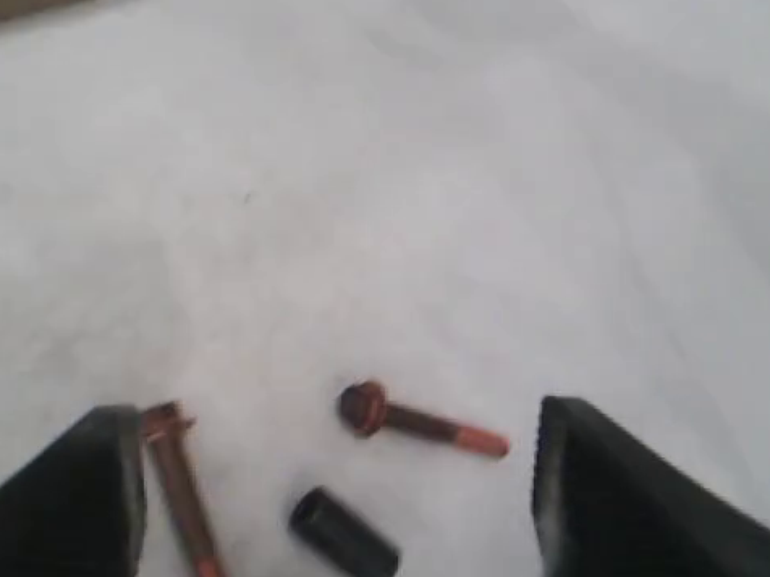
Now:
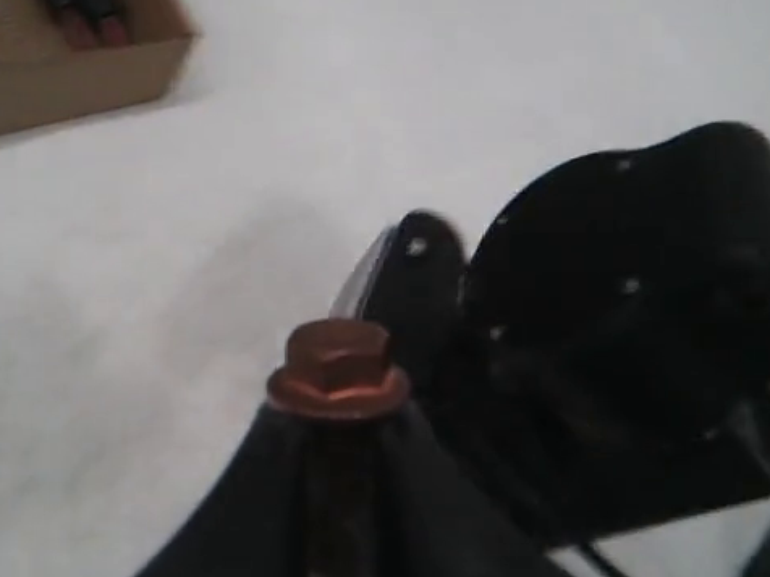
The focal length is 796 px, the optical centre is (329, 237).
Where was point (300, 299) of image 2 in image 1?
[567, 43]
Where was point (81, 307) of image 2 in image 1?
[298, 63]
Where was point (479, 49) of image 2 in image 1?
out of view
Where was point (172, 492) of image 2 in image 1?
[426, 310]
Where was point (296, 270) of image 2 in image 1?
[561, 0]
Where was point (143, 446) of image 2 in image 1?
[388, 253]
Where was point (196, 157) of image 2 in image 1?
out of view
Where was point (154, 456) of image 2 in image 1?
[402, 265]
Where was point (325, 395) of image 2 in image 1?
moved
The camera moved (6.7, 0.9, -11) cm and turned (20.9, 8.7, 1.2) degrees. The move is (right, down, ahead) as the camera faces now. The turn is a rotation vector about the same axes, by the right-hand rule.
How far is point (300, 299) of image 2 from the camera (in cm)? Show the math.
Match in image 1: (567, 43)
Lens distortion: small
With the camera's turn undone = (567, 43) rotated by (-20.9, -8.7, -1.2) degrees = (434, 336)
Disparity in x = 434 - 300 = 134 px
Pixels from centre = 434 - 329 = 105 px
Depth = (focal length × move right - pixels from centre × move ahead) / disparity = (796 × 6.7 - 105 × (-11)) / 134 = (5333.2 - (-1155)) / 134 = 6488.2 / 134 = 48.4 cm
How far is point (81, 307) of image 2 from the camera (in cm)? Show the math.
Match in image 1: (298, 63)
Lens distortion: small
With the camera's turn undone = (298, 63) rotated by (-20.9, -8.7, -1.2) degrees = (174, 359)
Disparity in x = 174 - 81 = 93 px
Pixels from centre = 174 - 329 = -155 px
Depth = (focal length × move right - pixels from centre × move ahead) / disparity = (796 × 6.7 - (-155) × (-11)) / 93 = (5333.2 - 1705) / 93 = 3628.2 / 93 = 39.0 cm
